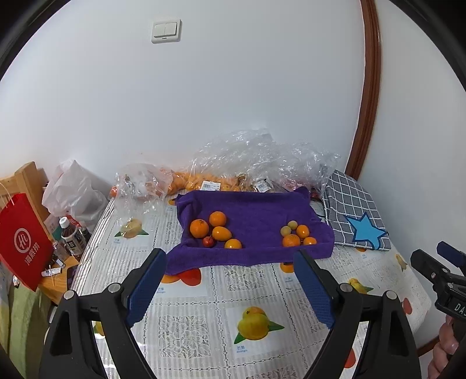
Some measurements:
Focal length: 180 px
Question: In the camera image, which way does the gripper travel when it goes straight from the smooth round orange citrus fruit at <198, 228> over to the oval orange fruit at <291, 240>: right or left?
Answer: right

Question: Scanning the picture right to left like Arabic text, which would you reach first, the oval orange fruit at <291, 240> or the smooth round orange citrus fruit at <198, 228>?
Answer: the oval orange fruit

